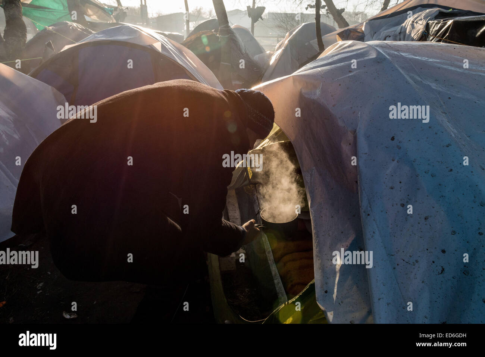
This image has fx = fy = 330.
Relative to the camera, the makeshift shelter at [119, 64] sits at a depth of 313.7 centimetres.
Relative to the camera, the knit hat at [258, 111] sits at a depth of 159.8 centimetres.
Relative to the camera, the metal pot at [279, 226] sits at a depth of 186.0 centimetres.
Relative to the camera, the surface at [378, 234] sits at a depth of 124.5 centimetres.
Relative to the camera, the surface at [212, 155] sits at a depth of 141.6 centimetres.
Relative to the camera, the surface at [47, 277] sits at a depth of 216.6 centimetres.
